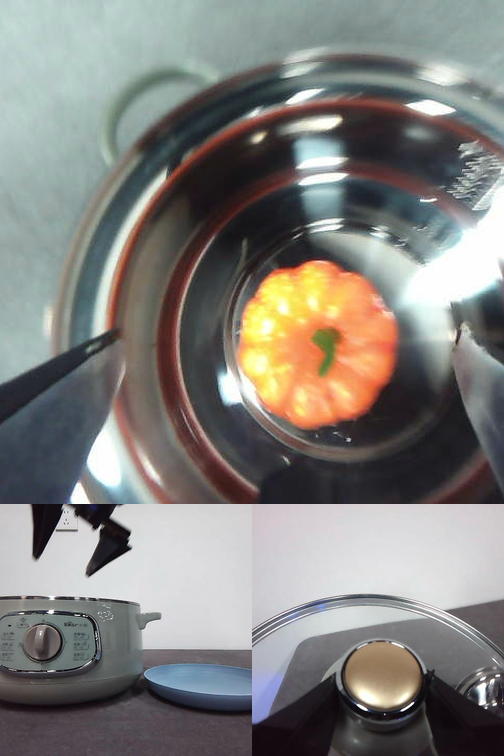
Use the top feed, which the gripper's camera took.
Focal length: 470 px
left or right from the gripper to the pumpkin at (319, 343): right
TCP approach distance the pumpkin at (319, 343) (inches): 2.3
Image-frame vertical shift to point the gripper at the pumpkin at (319, 343): down
